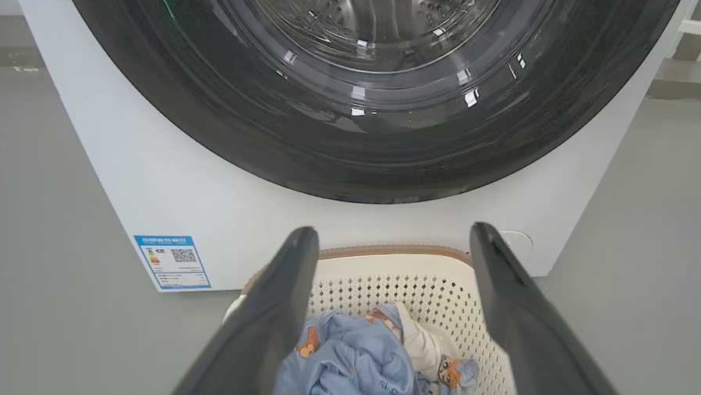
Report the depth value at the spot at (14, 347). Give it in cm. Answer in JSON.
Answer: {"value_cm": 52.1}
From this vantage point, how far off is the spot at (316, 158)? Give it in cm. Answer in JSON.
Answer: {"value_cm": 37.4}
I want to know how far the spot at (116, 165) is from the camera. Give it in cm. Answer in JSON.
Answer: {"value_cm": 41.0}
